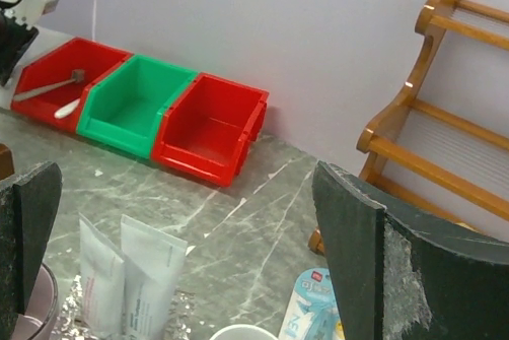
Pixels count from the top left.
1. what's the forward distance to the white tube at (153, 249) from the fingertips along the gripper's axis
4.2 cm ahead.
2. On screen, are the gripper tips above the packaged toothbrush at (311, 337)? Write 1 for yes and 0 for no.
1.
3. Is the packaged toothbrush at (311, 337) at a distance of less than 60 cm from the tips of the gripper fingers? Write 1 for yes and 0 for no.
1
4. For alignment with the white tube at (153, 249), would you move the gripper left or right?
It's left for the white tube at (153, 249).
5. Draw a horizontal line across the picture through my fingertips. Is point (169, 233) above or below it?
Point (169, 233) appears below the fingertips in the picture.
